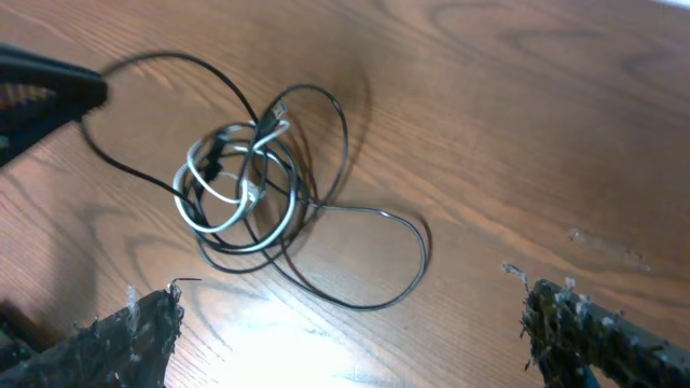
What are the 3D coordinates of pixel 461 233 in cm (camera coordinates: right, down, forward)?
(13.7, 4.7, 39.8)

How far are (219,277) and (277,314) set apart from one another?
0.089 m

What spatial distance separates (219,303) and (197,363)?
0.245 feet

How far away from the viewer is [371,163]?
17.16 inches

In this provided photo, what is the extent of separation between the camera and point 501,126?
41.7 cm

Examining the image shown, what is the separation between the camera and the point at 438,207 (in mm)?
409

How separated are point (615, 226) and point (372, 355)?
0.296m

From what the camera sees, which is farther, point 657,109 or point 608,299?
point 657,109

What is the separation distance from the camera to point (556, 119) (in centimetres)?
40.7

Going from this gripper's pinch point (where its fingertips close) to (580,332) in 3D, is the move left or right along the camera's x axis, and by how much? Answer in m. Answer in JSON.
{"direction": "right", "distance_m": 0.050}

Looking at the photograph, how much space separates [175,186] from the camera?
460 mm

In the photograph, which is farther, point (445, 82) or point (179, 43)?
point (179, 43)

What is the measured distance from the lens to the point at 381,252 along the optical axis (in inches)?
16.12

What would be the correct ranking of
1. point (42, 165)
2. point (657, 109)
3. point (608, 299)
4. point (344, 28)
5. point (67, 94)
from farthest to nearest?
point (42, 165)
point (344, 28)
point (657, 109)
point (608, 299)
point (67, 94)

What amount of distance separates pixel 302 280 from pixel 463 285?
184 mm

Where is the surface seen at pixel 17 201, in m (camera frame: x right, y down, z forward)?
(-0.490, 0.013, 0.525)

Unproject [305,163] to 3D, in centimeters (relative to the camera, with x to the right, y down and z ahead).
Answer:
(-4.6, -3.7, 45.2)

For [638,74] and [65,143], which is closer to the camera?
[638,74]

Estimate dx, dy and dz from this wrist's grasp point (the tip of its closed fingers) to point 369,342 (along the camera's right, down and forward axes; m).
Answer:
(0.031, 0.133, 0.295)

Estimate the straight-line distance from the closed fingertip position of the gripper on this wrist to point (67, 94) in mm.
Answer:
210

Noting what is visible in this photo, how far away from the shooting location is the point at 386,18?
1.569 ft

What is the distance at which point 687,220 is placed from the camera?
1.181 ft

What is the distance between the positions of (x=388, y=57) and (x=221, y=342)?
418mm

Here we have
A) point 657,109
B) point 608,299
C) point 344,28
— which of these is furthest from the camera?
point 344,28

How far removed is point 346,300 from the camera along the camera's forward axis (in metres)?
0.405

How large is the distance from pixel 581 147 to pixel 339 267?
1.019ft

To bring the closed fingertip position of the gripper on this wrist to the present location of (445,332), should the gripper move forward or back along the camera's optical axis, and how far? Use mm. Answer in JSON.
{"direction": "forward", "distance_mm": 283}
